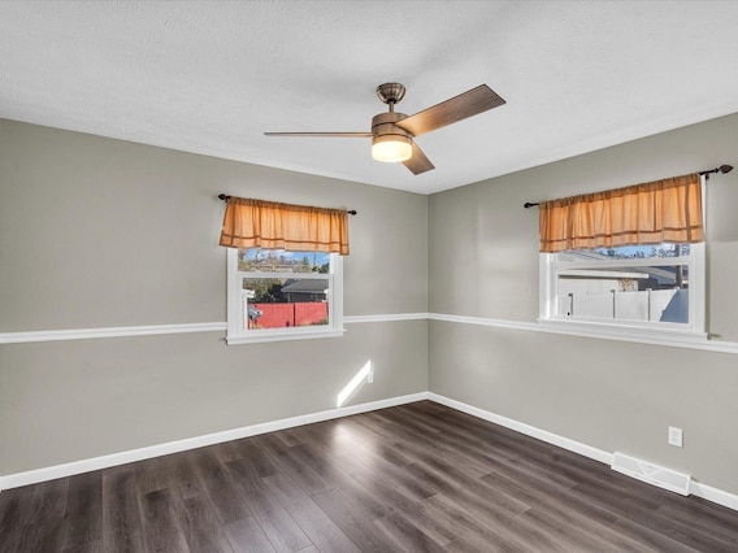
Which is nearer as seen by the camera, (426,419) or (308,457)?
(308,457)

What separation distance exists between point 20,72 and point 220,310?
2.01 metres

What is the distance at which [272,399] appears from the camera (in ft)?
12.4

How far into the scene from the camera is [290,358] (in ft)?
12.8

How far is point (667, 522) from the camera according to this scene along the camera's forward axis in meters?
2.37

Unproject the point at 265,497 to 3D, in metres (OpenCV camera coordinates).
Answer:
(-0.67, 1.43, 2.66)

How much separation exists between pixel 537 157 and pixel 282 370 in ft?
9.85

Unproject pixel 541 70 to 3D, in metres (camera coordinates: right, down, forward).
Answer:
(0.91, -1.09, 2.15)

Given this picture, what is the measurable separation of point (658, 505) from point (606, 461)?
59 cm

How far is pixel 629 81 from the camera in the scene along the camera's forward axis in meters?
2.23

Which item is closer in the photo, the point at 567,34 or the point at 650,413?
the point at 567,34

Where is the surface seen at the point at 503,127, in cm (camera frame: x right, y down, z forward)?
(96, -107, 292)

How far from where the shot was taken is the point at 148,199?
128 inches

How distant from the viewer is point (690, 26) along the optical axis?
1752 millimetres

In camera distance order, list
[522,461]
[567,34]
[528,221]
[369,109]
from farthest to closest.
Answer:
1. [528,221]
2. [522,461]
3. [369,109]
4. [567,34]

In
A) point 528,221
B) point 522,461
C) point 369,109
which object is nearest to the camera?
point 369,109

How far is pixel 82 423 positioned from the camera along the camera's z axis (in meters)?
2.99

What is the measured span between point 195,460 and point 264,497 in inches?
33.7

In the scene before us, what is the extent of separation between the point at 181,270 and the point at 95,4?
80.7 inches

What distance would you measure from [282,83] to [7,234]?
2.16 m

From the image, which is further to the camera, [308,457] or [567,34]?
[308,457]

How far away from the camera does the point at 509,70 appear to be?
7.07ft

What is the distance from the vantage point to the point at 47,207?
2912 millimetres
